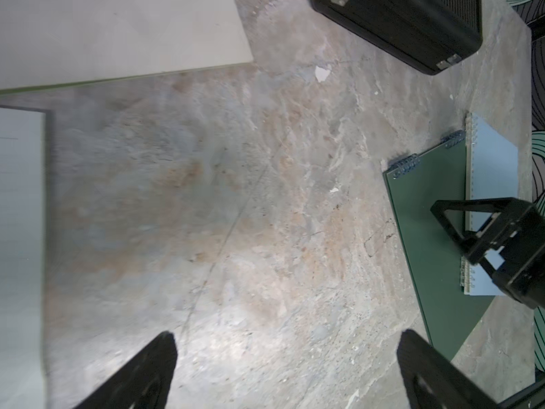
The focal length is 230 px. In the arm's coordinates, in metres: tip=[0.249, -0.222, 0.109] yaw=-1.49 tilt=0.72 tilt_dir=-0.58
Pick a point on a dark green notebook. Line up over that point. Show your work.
Dark green notebook: pixel (452, 311)
Spot straight below the gripper: (226, 285)
Error right in the picture ≈ 0.321 m
Error up in the picture ≈ -0.068 m
Picture right, in the arm's axes = (cos(yaw), sin(yaw)) = (cos(-1.49), sin(-1.49)) = (0.081, -0.997)
Picture up, in the arm's axes = (-sin(yaw), cos(yaw)) = (0.997, 0.081)
Move = error right × picture right + error up × picture up = 0.321 × (0.081, -0.997) + (-0.068) × (0.997, 0.081) = (-0.042, -0.326) m
New position = tip + move = (0.249, -0.222) + (-0.042, -0.326) = (0.207, -0.548) m
Distance to move = √((-0.042)² + (-0.326)²) = 0.329 m
Lined up before moving (within 0.02 m)? 0.329 ≥ 0.02, so no
